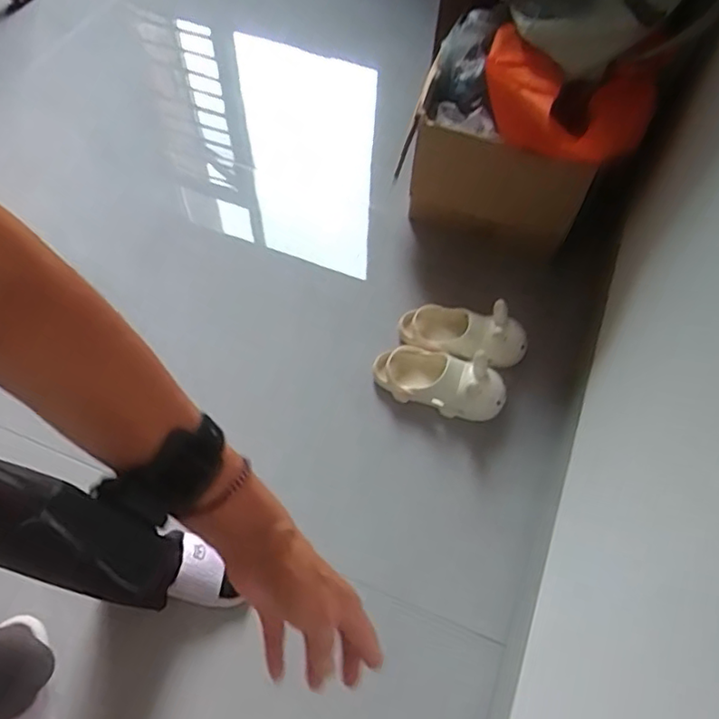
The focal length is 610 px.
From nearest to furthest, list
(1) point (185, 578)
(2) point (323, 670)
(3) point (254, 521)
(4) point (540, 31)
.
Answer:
1. (3) point (254, 521)
2. (2) point (323, 670)
3. (1) point (185, 578)
4. (4) point (540, 31)

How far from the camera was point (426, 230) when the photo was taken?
129.7 centimetres

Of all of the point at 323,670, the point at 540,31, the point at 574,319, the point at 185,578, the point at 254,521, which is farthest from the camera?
the point at 574,319

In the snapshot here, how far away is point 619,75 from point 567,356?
52.3 cm

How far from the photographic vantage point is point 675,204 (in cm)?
105.4

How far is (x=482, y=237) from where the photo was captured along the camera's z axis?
1.254m

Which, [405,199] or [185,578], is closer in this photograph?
[185,578]

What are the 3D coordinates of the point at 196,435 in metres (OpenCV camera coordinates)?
(-0.090, 0.041, 0.333)

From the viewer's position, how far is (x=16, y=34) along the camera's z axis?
5.547 feet

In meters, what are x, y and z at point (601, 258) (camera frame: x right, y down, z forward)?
(0.461, -0.192, 1.154)

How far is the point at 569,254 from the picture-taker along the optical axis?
3.885ft

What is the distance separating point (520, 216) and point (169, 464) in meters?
0.992

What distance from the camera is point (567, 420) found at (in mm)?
1283

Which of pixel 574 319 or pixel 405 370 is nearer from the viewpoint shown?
pixel 405 370

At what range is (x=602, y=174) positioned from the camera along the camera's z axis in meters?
1.078

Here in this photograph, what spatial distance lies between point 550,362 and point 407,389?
0.375m

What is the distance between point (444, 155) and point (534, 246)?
0.254m

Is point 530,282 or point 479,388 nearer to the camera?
point 479,388

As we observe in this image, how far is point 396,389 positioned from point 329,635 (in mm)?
723

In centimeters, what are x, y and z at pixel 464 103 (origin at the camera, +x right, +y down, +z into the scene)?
(20.1, -49.1, 116.5)

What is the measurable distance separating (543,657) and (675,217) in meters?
0.838

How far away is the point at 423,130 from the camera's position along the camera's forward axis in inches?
44.64

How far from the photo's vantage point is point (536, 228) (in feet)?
3.819
